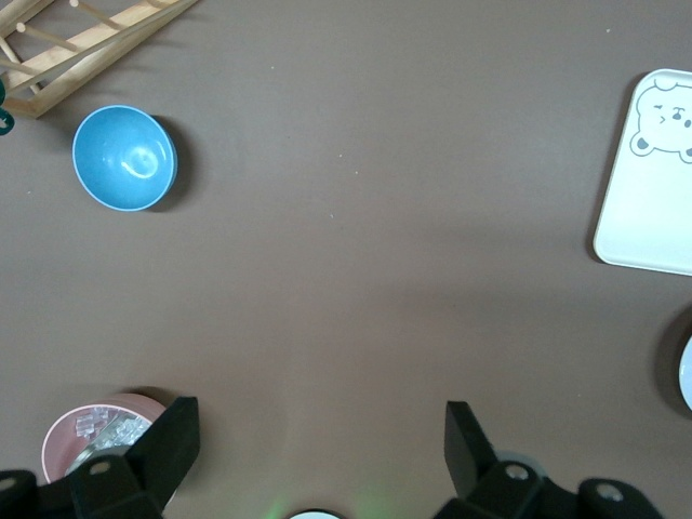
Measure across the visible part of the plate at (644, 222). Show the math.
Real span ≈ 26.3 cm
Opposite edges: (642, 79), (642, 268)
Span in pixels = 268 - 79 = 189 px
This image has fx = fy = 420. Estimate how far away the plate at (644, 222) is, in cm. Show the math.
Depth = focal length * real span / span in pixels = 420 * 26.3 / 189 = 58.4 cm
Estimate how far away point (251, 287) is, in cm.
63.2
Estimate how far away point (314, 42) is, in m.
0.563
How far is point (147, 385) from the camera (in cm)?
66.7
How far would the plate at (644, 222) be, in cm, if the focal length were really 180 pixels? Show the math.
Depth = focal length * real span / span in pixels = 180 * 26.3 / 189 = 25.0 cm
